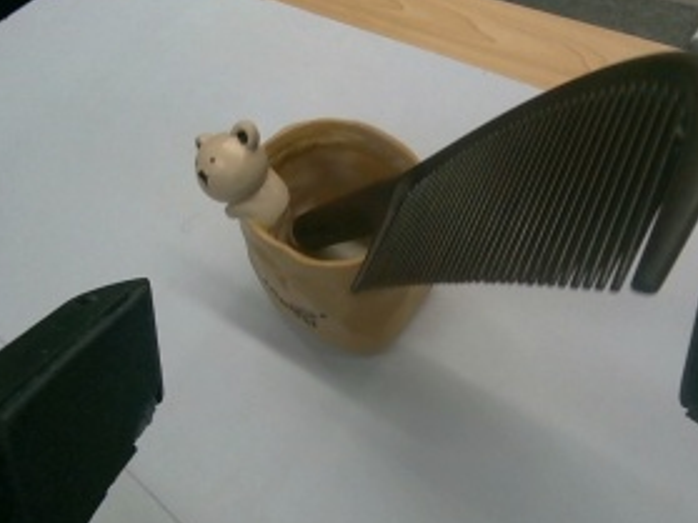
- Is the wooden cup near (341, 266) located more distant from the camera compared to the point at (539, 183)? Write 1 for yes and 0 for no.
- 1
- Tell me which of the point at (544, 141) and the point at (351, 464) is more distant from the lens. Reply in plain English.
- My answer is the point at (351, 464).
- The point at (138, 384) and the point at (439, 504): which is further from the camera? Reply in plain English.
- The point at (439, 504) is farther.
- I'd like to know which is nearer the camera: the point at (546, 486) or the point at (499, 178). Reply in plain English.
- The point at (499, 178), it seems.
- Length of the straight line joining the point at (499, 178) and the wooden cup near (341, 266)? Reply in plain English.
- ~7.8 centimetres
